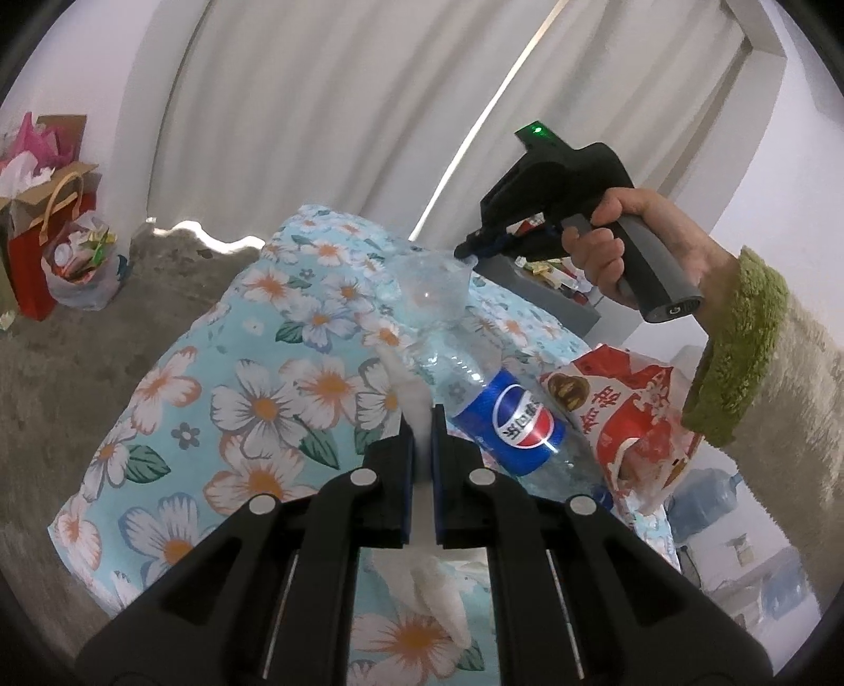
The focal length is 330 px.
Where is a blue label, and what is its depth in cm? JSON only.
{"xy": [505, 418], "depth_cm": 24.2}
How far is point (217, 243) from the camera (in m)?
1.07
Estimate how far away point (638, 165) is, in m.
1.12
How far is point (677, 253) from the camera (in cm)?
17.7
